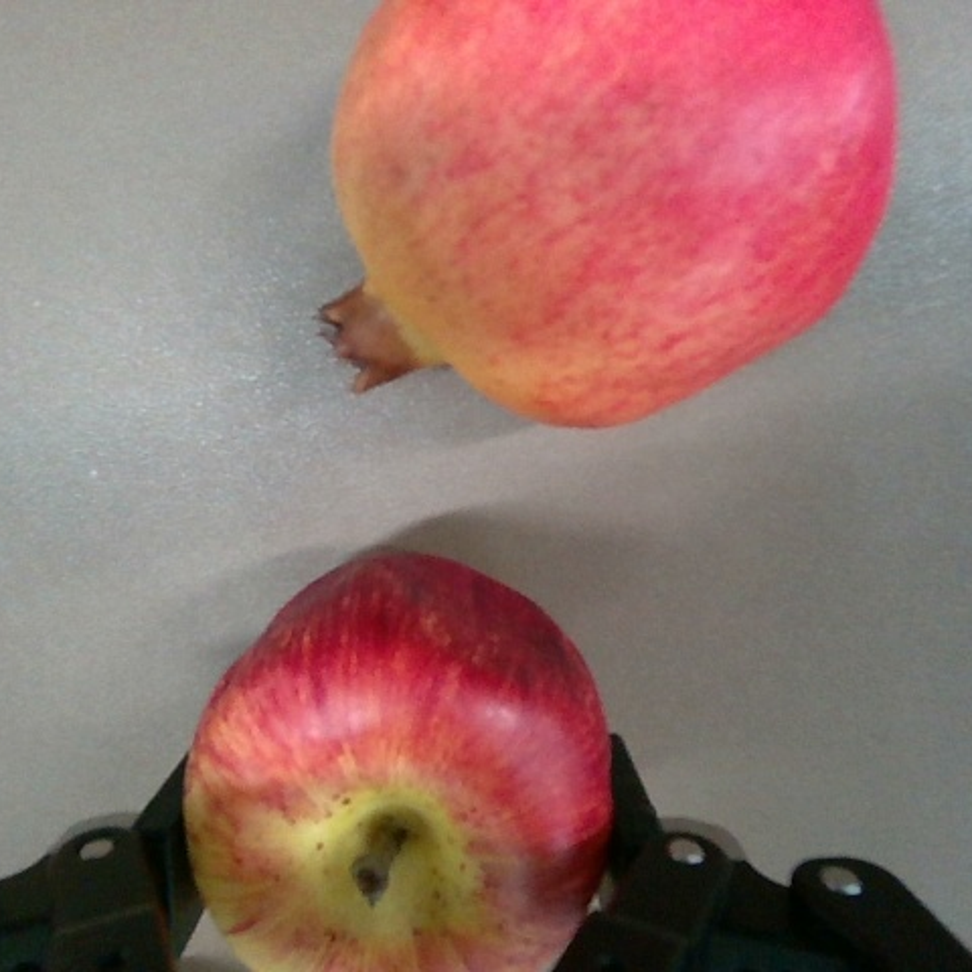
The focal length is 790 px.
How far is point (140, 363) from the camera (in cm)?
16.3
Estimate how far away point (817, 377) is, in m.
0.157
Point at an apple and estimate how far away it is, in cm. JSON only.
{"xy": [397, 780], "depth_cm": 10.6}
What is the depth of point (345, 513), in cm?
16.7
